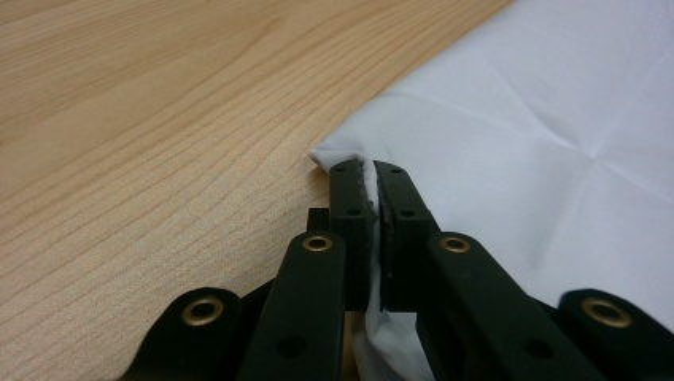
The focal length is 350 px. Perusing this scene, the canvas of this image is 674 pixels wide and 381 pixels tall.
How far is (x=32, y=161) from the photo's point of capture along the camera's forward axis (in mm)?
108

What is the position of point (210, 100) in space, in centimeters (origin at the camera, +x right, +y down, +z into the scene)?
(-4.8, -3.4, 12.9)

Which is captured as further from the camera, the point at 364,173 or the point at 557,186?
the point at 557,186

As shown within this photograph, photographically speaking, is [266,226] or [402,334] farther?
[266,226]

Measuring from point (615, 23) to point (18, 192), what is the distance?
263 mm

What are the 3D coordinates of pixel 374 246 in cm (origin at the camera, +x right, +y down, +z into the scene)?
(0.9, 1.4, 8.4)

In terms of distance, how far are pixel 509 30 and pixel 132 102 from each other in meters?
0.162

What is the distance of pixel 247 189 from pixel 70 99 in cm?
7.3

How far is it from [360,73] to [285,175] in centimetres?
6.0

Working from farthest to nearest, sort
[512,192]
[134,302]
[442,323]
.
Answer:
[512,192], [134,302], [442,323]

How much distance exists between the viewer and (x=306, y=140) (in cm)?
12.6

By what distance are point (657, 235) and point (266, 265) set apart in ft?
0.407

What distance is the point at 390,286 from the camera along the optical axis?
8.0 cm

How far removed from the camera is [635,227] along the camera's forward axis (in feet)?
0.367

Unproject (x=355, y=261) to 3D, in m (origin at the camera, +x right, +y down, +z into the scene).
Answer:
(0.004, 0.016, 0.078)

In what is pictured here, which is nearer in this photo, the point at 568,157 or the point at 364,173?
the point at 364,173

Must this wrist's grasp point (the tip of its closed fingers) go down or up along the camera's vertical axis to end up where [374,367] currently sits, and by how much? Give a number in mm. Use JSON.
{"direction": "down", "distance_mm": 41}

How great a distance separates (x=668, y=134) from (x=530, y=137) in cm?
6.6

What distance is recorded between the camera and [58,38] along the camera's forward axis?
13.5 centimetres

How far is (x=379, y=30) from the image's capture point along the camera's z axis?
0.163 meters

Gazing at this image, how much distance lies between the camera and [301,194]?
0.115 meters

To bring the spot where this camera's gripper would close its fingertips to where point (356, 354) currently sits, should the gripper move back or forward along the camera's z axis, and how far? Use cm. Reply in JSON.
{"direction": "back", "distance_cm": 2.8}

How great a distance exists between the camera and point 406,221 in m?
0.075

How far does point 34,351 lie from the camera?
84mm

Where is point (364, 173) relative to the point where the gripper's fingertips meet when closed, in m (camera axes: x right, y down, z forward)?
(-0.002, -0.007, -0.014)

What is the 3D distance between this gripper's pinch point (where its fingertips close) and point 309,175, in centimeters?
2.1

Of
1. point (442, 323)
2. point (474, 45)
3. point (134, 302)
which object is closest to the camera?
point (442, 323)
